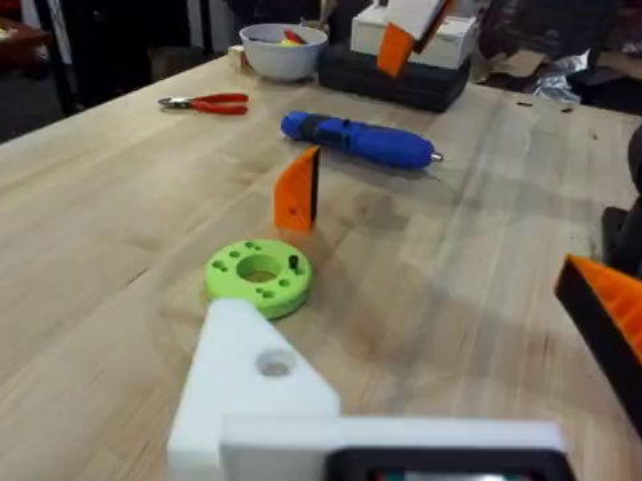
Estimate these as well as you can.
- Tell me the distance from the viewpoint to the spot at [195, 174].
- Approximately 58.2 cm.
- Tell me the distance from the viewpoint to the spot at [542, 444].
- Approximately 9.8 cm.
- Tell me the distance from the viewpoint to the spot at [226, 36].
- Approximately 291.2 cm.
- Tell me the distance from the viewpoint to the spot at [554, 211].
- Approximately 55.5 cm.
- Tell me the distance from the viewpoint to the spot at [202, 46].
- Approximately 288.6 cm.
